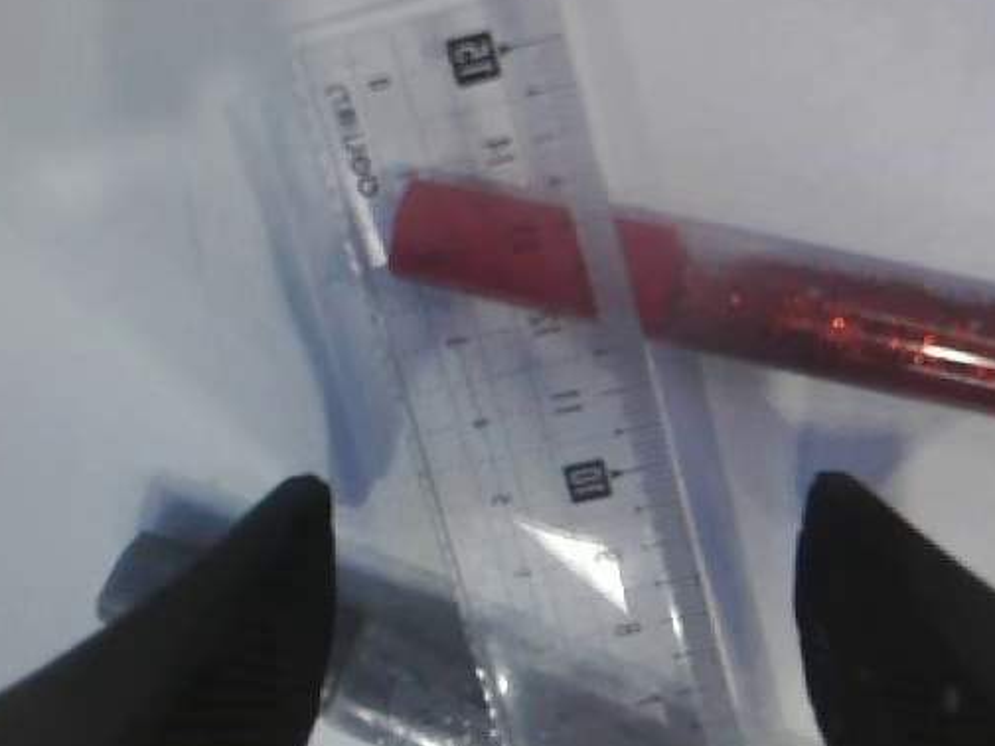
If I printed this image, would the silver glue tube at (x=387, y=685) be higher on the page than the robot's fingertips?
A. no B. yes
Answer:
A
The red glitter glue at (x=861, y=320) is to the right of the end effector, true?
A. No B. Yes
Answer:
B
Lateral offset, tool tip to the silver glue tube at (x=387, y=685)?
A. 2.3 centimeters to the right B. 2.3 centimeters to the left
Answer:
B
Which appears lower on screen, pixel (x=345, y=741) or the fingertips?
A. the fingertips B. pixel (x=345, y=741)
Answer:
B
